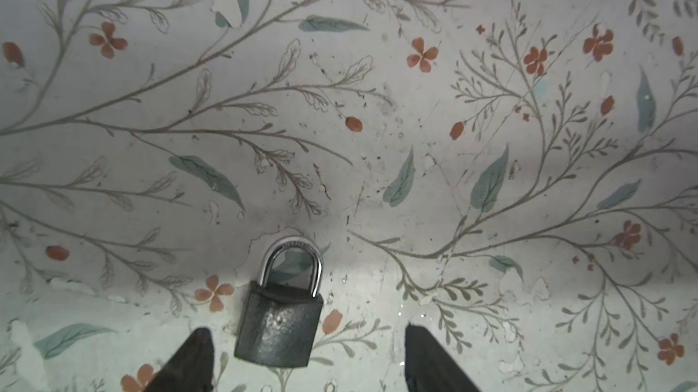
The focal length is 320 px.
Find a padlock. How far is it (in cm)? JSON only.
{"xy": [278, 327], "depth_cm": 13.0}
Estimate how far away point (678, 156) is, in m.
0.171
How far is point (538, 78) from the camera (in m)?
0.153
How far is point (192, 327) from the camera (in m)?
0.137
